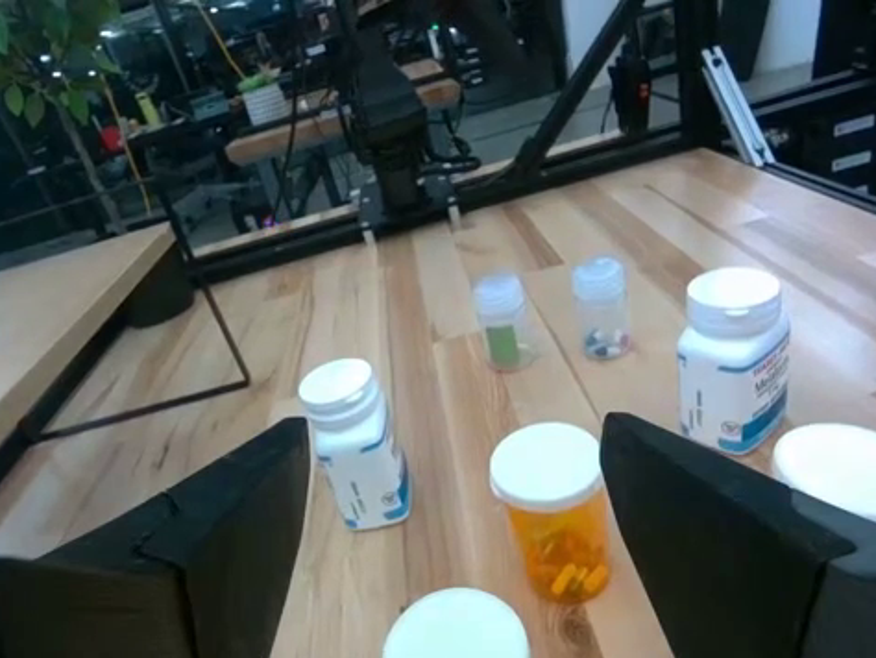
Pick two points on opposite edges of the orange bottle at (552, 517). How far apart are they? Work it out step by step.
Real size ~ 7.6 cm
Edges: (538, 424), (565, 601)
Apparent size = sqrt((565 - 538)**2 + (601 - 424)**2) = 179 px
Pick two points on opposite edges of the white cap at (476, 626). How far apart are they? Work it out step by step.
Real size ~ 4.0 cm
Edges: (394, 626), (522, 626)
Apparent size = 522 - 394 = 128 px
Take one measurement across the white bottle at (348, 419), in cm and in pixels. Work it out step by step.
Real size ~ 9.2 cm
Edges: (330, 362), (383, 525)
Apparent size = sqrt((383 - 330)**2 + (525 - 362)**2) = 171 px
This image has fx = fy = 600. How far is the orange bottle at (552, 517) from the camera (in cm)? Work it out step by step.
Depth = focal length * real size / apparent size = 600 * 7.6 / 179 = 25.5 cm
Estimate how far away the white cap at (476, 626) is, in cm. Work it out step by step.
Depth = focal length * real size / apparent size = 600 * 4.0 / 128 = 18.8 cm
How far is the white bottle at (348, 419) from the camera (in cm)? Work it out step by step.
Depth = focal length * real size / apparent size = 600 * 9.2 / 171 = 32.3 cm
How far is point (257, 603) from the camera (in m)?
0.080
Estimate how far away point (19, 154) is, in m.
3.114
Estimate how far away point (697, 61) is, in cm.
66.6
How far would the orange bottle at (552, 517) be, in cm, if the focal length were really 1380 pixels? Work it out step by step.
Depth = focal length * real size / apparent size = 1380 * 7.6 / 179 = 58.6 cm
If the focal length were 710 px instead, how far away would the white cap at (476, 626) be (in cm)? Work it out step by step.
Depth = focal length * real size / apparent size = 710 * 4.0 / 128 = 22.2 cm
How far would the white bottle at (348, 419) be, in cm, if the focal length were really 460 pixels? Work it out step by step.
Depth = focal length * real size / apparent size = 460 * 9.2 / 171 = 24.7 cm
